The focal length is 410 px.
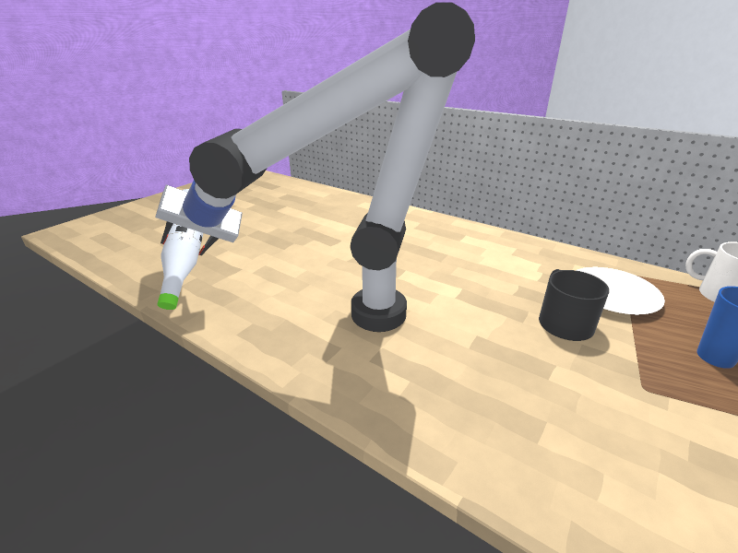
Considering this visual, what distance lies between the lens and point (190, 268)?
2.410ft

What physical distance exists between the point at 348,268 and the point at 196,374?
106.4 cm

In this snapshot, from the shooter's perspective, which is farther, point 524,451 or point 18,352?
point 18,352

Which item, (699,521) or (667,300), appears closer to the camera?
(699,521)

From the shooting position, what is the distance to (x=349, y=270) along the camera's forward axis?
0.868 m

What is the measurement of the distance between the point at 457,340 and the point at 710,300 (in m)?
0.502

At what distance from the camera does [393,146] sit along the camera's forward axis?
55.1 centimetres

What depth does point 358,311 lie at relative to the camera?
2.261 ft

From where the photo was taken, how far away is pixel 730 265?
723mm

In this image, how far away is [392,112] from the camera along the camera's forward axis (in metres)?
1.332

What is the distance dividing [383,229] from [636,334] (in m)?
0.462

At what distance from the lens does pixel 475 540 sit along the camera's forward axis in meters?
1.096

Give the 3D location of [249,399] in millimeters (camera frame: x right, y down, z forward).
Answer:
(-439, 453, 1513)

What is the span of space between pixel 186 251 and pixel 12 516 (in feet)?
3.560

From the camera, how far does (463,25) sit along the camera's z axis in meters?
0.448

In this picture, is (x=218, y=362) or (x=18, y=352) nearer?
(x=218, y=362)

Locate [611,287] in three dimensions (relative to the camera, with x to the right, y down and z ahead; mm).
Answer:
(469, 21, 797)
